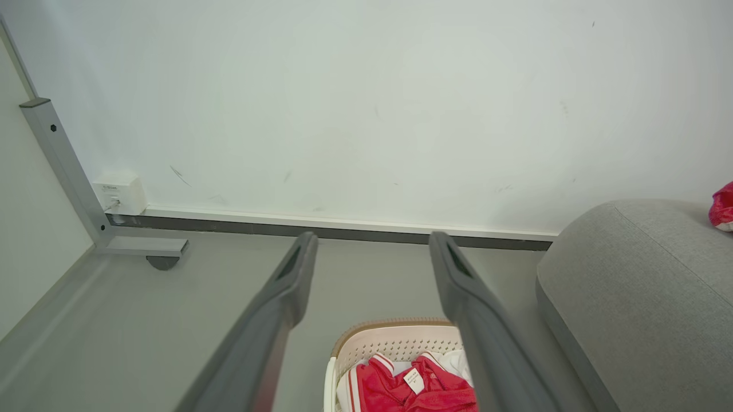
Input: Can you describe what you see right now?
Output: I see a light-coloured basket holding red and white clothing on a grey floor between my gripper fingers, with a white wall behind and a grey upholstered piece of furniture to the right.
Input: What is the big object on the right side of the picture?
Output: A grey upholstered sofa or ottoman.
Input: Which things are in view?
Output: There's a basket, red and white clothing, grey upholstered furniture, a white panel on a metal stand, a white power socket box, a wall and a floor, plus my gripper fingers.
Input: So how far is the point at (422, 70) from the basket at pixel (395, 344)? In centimetres, please. Roughly is fine.
Output: 54
Input: Of the basket at pixel (395, 344) and the point at (311, 63), which sits deeper in the scene?
Output: point at (311, 63)
